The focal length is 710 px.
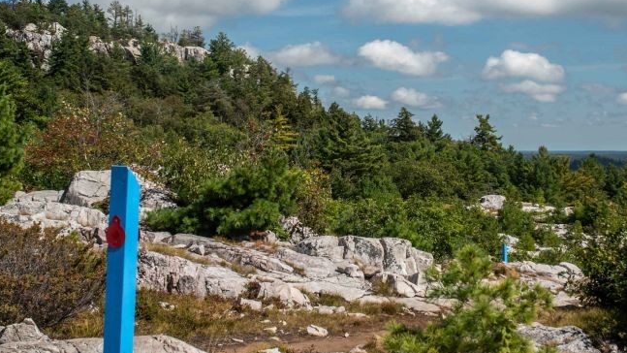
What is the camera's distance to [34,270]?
11.6 metres

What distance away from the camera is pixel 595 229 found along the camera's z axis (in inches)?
770

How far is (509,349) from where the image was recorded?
6583 millimetres

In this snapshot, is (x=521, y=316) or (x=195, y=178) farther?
(x=195, y=178)

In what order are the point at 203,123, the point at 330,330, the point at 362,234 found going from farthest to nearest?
the point at 203,123
the point at 362,234
the point at 330,330

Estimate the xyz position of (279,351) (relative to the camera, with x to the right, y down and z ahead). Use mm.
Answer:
(-478, 2526, 10260)

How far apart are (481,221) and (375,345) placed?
1023 inches

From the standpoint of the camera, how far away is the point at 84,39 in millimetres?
78728

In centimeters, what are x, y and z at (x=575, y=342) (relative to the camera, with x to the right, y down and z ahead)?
(510, 324, 1353)

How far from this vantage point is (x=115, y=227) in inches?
230

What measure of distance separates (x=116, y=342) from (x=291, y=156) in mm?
52138

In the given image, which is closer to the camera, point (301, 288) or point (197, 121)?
point (301, 288)

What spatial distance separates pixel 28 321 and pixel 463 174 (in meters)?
56.9

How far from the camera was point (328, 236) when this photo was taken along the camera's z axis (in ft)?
83.7

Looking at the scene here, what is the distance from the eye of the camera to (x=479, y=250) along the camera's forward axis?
727cm

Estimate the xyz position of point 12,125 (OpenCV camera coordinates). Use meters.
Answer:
(-10.54, -1.79, 25.42)

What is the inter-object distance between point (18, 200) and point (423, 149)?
4635 cm

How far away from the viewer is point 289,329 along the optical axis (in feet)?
44.7

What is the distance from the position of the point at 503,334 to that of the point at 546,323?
31.3 ft

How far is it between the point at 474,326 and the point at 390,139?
6814cm

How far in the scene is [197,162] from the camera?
28.0m

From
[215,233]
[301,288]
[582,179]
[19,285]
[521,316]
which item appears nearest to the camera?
[521,316]

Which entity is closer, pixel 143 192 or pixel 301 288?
pixel 301 288
